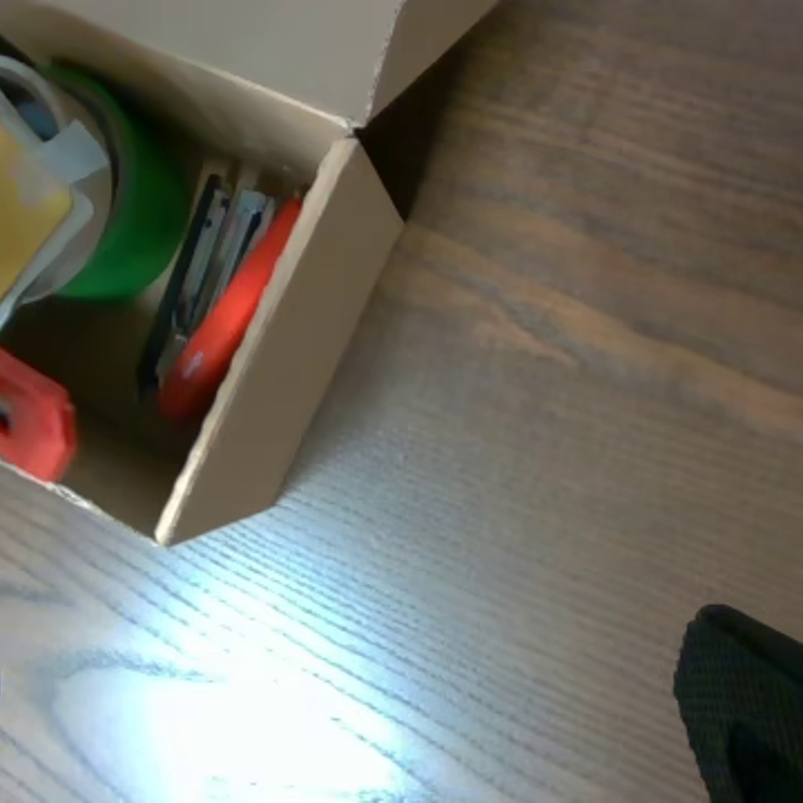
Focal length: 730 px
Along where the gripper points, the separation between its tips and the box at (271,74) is 6.1 inches.
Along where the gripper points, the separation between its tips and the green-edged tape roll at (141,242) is 8.5 inches.
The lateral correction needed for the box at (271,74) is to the left.
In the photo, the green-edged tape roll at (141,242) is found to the left of the gripper.
